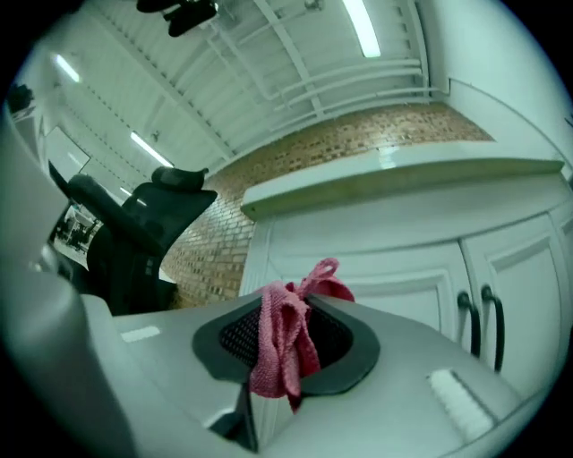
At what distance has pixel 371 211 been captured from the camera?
7.27 inches

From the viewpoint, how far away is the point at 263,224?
0.274 meters

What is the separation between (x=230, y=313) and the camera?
0.063 metres

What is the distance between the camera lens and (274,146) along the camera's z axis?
5.449ft

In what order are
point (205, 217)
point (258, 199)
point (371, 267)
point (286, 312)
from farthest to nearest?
point (205, 217), point (258, 199), point (371, 267), point (286, 312)

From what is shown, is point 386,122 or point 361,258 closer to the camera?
point 361,258

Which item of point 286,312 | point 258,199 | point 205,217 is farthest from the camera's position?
point 205,217

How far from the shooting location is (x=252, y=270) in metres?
0.230

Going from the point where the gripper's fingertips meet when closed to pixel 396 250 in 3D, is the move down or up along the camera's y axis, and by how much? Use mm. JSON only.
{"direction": "up", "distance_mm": 23}

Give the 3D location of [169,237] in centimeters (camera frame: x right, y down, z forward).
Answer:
(-45.2, 4.3, 41.8)

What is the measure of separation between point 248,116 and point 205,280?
2359 millimetres

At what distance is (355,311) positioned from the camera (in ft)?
0.209

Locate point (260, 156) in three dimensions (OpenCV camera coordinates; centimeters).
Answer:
(-37.1, -95.5, 169.8)

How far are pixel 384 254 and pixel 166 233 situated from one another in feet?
2.168

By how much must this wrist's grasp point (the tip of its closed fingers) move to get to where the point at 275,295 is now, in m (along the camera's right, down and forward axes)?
(-0.002, -0.005, -0.019)

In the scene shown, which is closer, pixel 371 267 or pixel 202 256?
pixel 371 267

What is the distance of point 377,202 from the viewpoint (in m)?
0.186

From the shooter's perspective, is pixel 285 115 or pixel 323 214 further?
pixel 285 115

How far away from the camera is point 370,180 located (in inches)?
7.00

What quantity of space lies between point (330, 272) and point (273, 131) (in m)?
2.336

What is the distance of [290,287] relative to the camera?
9.8 cm

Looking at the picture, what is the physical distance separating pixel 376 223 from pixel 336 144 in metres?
1.199

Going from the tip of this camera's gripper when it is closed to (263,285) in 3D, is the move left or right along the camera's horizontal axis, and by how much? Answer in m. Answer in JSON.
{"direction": "left", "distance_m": 0.032}

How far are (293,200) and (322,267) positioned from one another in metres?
0.162

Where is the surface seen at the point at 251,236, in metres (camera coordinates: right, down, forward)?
(-0.279, 0.077, 0.994)

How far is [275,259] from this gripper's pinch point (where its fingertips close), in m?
0.114

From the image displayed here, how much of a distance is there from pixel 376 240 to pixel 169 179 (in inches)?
37.49
